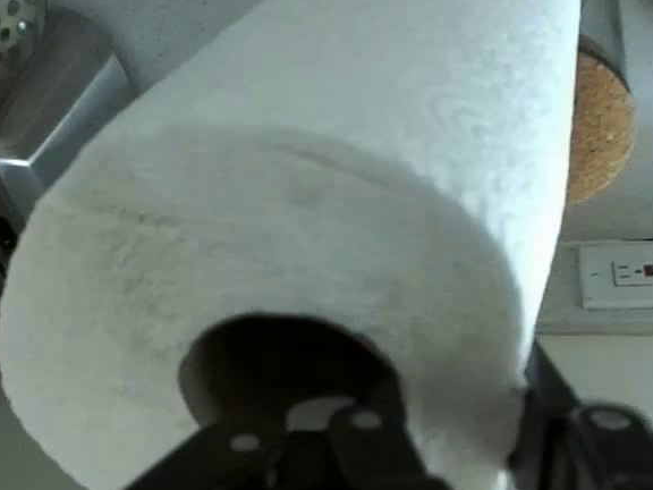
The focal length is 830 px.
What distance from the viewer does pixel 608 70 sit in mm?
463

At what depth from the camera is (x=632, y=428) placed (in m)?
0.127

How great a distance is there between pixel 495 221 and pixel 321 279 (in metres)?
0.030

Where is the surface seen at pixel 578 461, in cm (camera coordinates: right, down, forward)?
(3.8, 3.2, 12.5)

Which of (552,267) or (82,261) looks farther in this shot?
(552,267)

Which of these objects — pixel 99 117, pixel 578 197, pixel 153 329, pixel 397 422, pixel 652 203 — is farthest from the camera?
pixel 652 203

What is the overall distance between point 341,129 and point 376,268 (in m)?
0.024

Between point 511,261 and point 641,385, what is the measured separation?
2.073ft

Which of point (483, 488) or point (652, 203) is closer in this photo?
point (483, 488)

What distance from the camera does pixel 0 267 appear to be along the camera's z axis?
2.215ft

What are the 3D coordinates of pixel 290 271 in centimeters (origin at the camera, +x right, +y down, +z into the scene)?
(-0.6, 0.5, 14.1)

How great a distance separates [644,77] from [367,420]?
2.067ft

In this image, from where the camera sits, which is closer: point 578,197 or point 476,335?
point 476,335

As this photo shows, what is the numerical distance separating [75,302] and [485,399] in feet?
0.250

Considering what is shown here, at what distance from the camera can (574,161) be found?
496 millimetres

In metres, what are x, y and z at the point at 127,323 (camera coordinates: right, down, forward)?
(-0.036, 0.014, 0.150)

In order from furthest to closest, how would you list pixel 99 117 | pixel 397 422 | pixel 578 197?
pixel 99 117
pixel 578 197
pixel 397 422

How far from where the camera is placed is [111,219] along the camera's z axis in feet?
0.460

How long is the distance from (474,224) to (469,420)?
0.040 meters

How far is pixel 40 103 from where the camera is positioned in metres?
0.638

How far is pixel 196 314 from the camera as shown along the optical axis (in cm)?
14.7

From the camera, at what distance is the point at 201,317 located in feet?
0.483

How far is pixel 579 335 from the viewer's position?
2.496 feet
